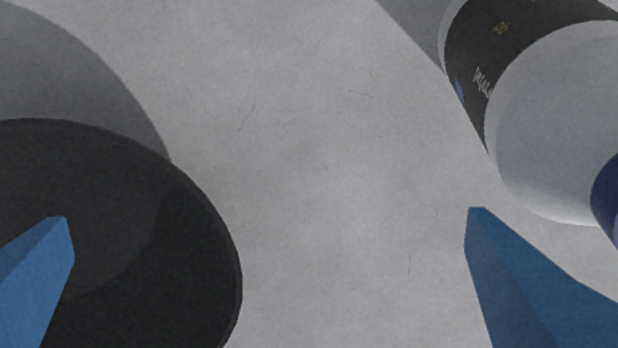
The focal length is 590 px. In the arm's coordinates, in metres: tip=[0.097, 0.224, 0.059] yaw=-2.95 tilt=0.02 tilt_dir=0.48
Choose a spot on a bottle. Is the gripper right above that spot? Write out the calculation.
Bottle: at (591, 118)
Where the gripper would land: (293, 46)
Gap right in the picture ≈ 0.081 m
Gap up in the picture ≈ 0.017 m, after correcting for the viewing angle (in raw pixels, the point is below the landing spot)
Picture right, in the arm's axes = (cos(yaw), sin(yaw)) = (cos(-2.95), sin(-2.95)) = (-0.982, -0.190)
Picture up, in the arm's axes = (-sin(yaw), cos(yaw)) = (0.190, -0.982)
Move = gap right × picture right + gap up × picture up = 0.081 × (-0.982, -0.190) + 0.017 × (0.190, -0.982) = (-0.076, -0.032) m
New position = tip + move = (0.097, 0.224) + (-0.076, -0.032) = (0.021, 0.192) m
Length of the move = √((-0.076)² + (-0.032)²) = 0.082 m
Lined up (within 0.02 m)? 0.082 ≥ 0.02, so no
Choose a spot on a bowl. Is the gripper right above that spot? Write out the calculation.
Bowl: at (125, 238)
Where the gripper would land: (293, 46)
Gap right in the picture ≈ -0.087 m
Gap up in the picture ≈ -0.099 m
Picture right, in the arm's axes = (cos(yaw), sin(yaw)) = (cos(-2.95), sin(-2.95)) = (-0.982, -0.190)
Picture up, in the arm's axes = (-sin(yaw), cos(yaw)) = (0.190, -0.982)
Move = gap right × picture right + gap up × picture up = -0.087 × (-0.982, -0.190) + (-0.099) × (0.190, -0.982) = (0.067, 0.114) m
New position = tip + move = (0.097, 0.224) + (0.067, 0.114) = (0.164, 0.338) m
Length of the move = √(0.067² + 0.114²) = 0.132 m
Lined up (within 0.02 m)? 0.132 ≥ 0.02, so no
